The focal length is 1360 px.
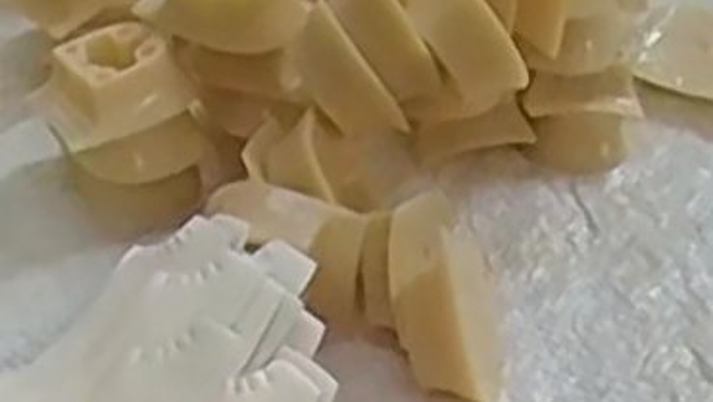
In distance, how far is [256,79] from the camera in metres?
0.413

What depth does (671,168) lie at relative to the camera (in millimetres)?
453

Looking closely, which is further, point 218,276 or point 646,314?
point 646,314

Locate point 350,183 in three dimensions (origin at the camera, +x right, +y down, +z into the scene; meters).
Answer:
(-0.002, -0.005, 0.394)

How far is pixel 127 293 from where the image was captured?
343mm

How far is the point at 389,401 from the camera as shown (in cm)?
36.9

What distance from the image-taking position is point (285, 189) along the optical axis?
1.215ft

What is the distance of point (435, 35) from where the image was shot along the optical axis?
38.0 centimetres

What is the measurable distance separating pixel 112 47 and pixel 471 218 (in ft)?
0.403

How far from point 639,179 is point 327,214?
0.427 feet

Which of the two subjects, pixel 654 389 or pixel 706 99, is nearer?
pixel 654 389

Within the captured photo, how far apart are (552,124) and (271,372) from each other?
0.163m

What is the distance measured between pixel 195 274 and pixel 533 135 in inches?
5.97

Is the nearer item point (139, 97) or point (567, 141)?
point (139, 97)

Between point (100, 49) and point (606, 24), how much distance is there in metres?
0.166

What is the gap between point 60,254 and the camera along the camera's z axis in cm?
40.0

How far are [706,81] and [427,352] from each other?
173 mm

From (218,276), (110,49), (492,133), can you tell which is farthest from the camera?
(492,133)

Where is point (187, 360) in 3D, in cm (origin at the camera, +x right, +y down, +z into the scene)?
(-3.9, 3.7, 31.5)

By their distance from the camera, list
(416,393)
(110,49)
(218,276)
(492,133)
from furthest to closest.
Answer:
1. (492,133)
2. (110,49)
3. (416,393)
4. (218,276)

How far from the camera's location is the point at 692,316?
404mm

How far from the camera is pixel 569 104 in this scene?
43.8 centimetres

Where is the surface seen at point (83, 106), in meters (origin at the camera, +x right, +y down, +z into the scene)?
(-0.079, -0.027, 0.391)
